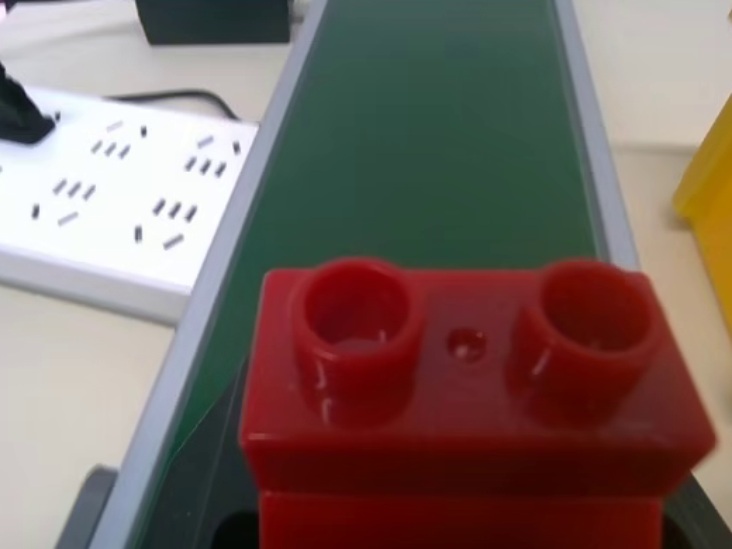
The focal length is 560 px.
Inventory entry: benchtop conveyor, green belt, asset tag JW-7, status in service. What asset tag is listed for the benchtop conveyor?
The asset tag listed for the benchtop conveyor is JW-7.
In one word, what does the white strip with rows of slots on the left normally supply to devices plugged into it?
Electricity
What's the depth to the spot at x=28, y=420 in inches?
6.7 in
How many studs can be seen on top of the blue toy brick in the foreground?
The brick is red, not blue; two studs are visible.
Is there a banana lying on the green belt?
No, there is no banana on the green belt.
From the viewpoint of this shot, is the block at x=466, y=425 under 4 in away?
Yes
